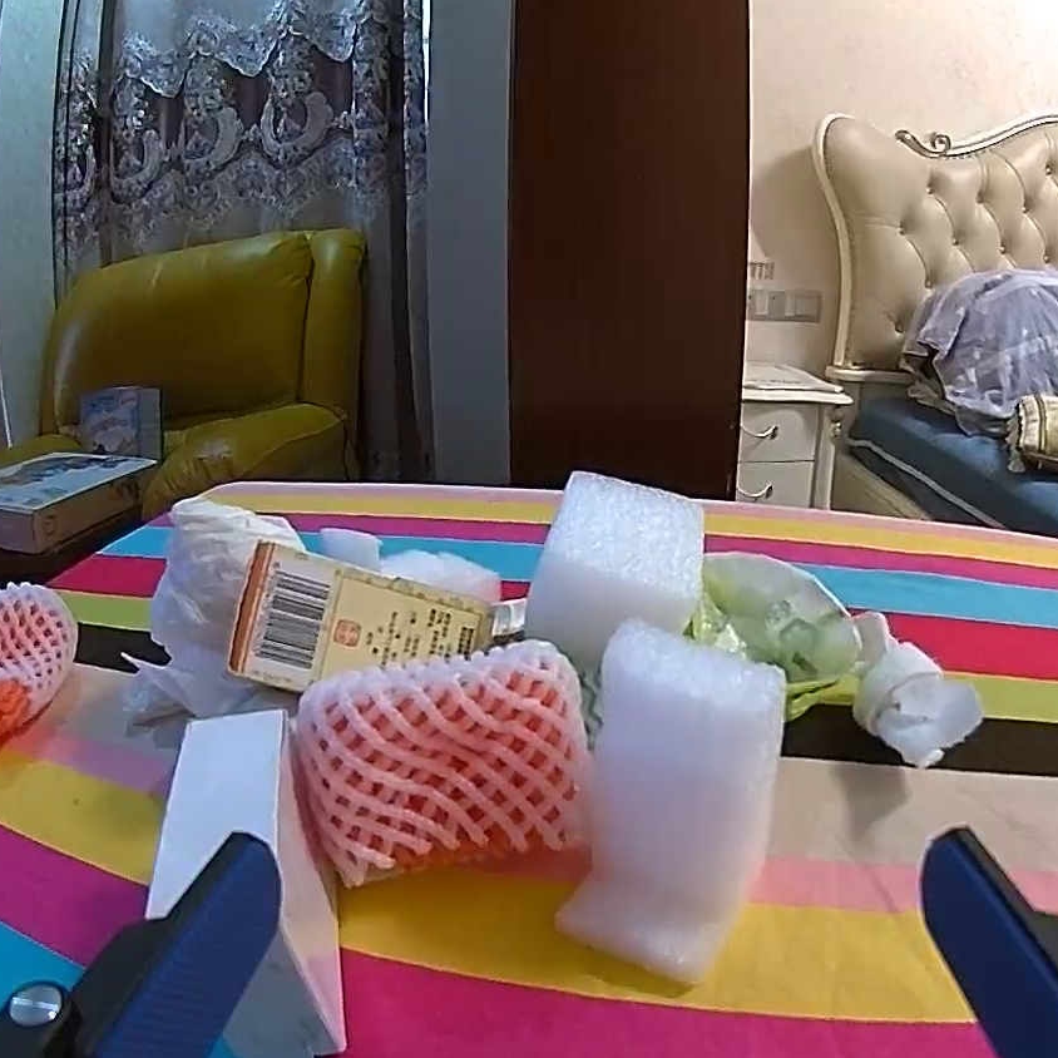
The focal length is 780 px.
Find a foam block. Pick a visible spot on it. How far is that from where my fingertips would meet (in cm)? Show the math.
Where the fingertips would meet: pixel (609, 838), depth ~ 12.9 cm
Foam block: pixel (621, 553), depth ~ 30.0 cm
Ahead = object depth - fingertip depth = 30.0 - 12.9 = 17.1 cm
Right of the fingertips ~ 0.6 cm
Down from the fingertips ~ -6.4 cm
Straight-line distance = sqrt(ahead**2 + right**2 + down**2) = sqrt(17.1**2 + 0.6**2 + (-6.4)**2) = 18.3 cm
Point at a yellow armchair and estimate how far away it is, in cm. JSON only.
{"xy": [245, 332], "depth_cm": 146.0}
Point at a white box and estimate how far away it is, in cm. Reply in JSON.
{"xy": [231, 780], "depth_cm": 20.5}
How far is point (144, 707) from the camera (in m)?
0.331
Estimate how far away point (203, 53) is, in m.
1.408
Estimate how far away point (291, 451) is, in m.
1.236
